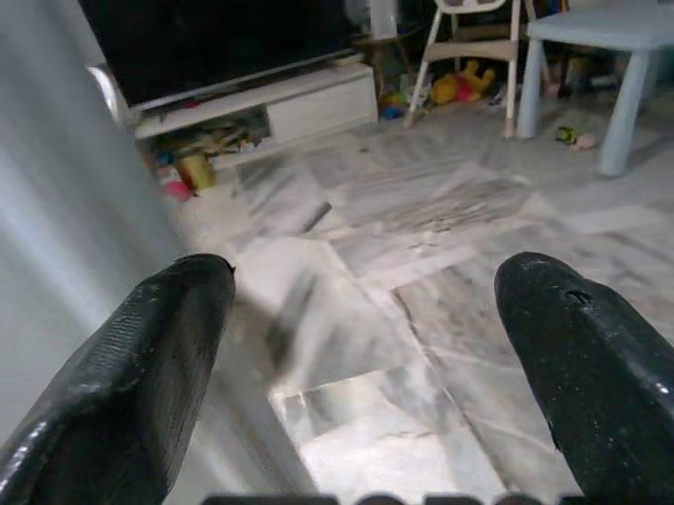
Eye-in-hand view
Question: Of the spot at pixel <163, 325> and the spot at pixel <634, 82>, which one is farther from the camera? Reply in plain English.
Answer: the spot at pixel <634, 82>

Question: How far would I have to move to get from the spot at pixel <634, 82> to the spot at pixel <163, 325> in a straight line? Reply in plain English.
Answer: Straight line: 167.6 cm.

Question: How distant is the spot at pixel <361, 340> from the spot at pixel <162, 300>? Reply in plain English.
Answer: approx 104.9 cm

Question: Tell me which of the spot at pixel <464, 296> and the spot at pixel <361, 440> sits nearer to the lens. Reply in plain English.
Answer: The spot at pixel <361, 440> is nearer.

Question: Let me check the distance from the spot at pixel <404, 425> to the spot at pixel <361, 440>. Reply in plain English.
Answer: That's roughly 9.4 cm.

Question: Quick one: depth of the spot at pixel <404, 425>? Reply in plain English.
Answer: Roughly 89.2 cm.

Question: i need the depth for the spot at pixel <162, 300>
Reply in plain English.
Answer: Somewhere near 7.1 cm.

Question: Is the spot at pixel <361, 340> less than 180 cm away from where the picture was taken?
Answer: yes

